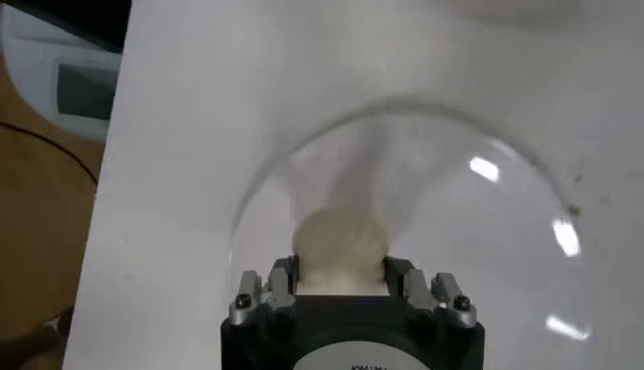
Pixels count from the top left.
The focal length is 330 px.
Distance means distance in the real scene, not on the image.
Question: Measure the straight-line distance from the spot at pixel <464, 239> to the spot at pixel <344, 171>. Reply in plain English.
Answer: 12.4 centimeters

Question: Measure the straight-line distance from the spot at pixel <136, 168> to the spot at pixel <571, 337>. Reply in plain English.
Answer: 41.8 centimeters

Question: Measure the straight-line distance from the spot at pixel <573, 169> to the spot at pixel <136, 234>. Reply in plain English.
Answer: 40.2 centimeters

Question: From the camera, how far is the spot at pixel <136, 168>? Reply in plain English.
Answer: Depth: 29.8 centimeters.

